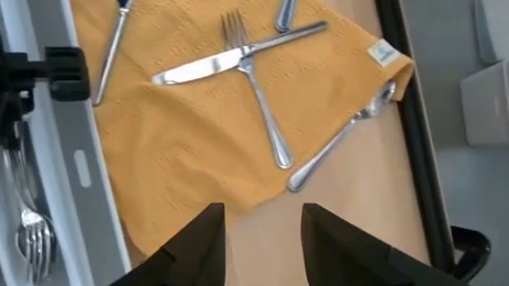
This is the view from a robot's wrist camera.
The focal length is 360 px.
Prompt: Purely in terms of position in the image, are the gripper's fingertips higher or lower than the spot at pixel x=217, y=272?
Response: In the image, the gripper's fingertips appear higher than the spot at pixel x=217, y=272.

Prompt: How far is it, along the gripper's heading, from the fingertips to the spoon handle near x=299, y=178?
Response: 0.30 m in the pointing direction.

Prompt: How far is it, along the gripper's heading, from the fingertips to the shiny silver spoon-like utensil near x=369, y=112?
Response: 0.33 m in the pointing direction.

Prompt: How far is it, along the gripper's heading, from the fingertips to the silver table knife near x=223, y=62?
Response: 0.34 m in the pointing direction.

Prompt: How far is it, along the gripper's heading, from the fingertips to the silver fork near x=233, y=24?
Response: 0.36 m in the pointing direction.

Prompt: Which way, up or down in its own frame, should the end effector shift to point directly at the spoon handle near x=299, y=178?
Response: Move down.

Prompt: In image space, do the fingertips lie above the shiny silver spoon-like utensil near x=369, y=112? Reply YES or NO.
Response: NO.

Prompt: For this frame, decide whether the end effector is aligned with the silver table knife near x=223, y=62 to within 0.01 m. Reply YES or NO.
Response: NO.

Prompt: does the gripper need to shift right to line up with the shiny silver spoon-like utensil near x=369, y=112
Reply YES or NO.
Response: YES.

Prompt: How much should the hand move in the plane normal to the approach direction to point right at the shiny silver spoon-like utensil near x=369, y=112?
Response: It's 0.16 m right and 0.04 m down.

